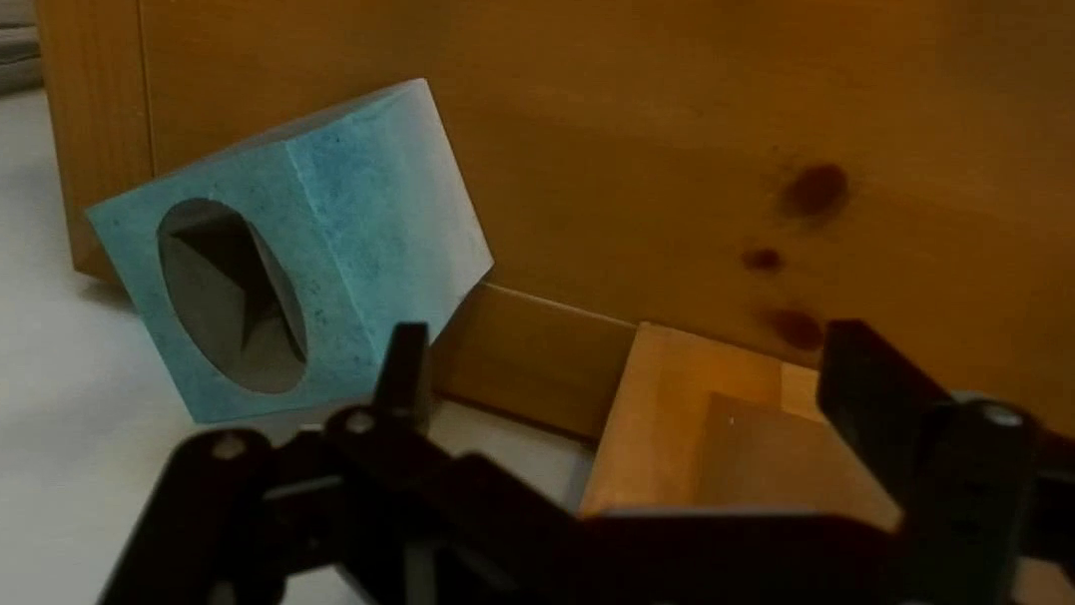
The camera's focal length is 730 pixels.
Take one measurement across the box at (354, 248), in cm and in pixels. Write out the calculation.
Physical size ≈ 16.5 cm
Edges: (151, 338), (469, 199)
Size in pixels = √((469 - 151)² + (338 - 199)²) = 347 px
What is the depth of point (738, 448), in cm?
31.0
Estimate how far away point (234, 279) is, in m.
0.314
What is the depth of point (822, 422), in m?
0.333
